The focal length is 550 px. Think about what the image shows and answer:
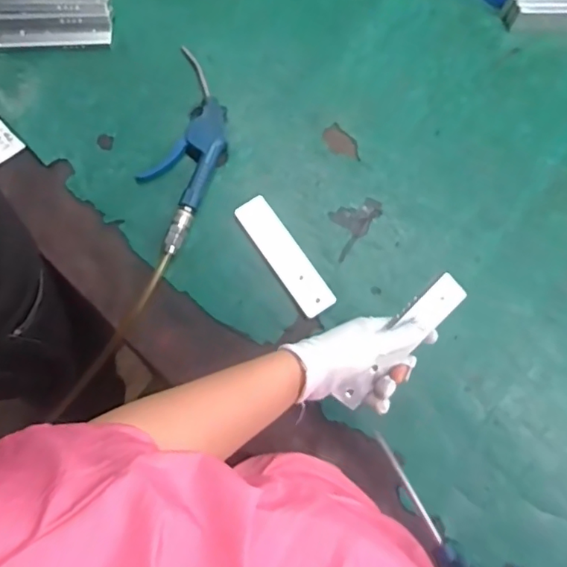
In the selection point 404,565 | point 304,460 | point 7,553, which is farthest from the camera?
point 304,460

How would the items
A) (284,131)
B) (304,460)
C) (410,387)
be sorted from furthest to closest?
(284,131) > (410,387) > (304,460)

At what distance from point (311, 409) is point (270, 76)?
1.400ft

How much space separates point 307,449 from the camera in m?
0.588

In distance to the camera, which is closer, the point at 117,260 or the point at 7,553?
the point at 7,553

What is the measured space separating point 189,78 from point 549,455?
0.613m

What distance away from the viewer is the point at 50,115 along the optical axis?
700mm

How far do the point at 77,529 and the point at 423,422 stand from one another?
0.456 metres

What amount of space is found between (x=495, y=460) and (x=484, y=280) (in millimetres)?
202

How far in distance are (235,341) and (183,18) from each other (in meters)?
0.437

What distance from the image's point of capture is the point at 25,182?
0.673 meters

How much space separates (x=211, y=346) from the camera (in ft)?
2.064

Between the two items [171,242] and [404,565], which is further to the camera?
[171,242]

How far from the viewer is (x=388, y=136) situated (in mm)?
696

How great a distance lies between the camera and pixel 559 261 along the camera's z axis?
25.75 inches

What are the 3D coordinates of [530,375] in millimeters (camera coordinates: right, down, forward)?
(278, 104, 624)

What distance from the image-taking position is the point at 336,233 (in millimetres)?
663

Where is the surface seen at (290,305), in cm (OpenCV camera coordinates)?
(0.8, 2.5, 63.4)

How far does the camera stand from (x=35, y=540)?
217mm

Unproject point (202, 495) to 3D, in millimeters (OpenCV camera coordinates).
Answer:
(-39, 102, 268)

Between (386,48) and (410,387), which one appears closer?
(410,387)

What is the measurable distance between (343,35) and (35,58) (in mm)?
404

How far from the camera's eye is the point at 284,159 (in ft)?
2.264
